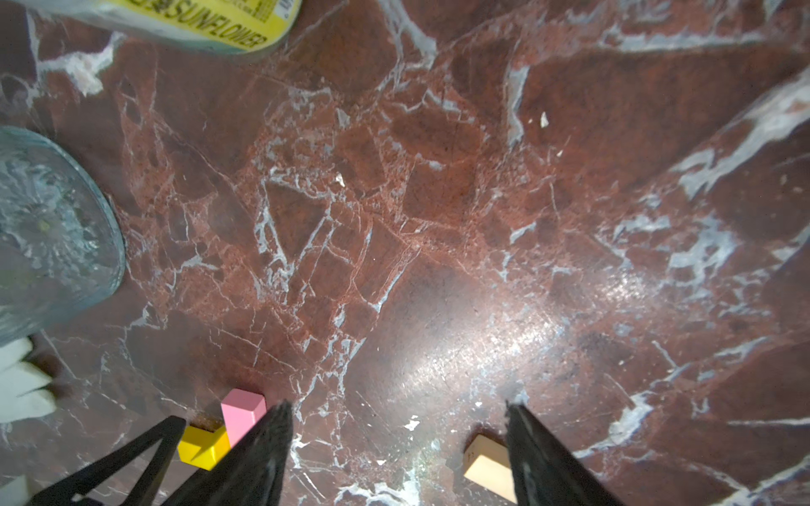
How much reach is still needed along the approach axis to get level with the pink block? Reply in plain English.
Approx. 3.5 in.
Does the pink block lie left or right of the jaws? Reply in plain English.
Should be left.
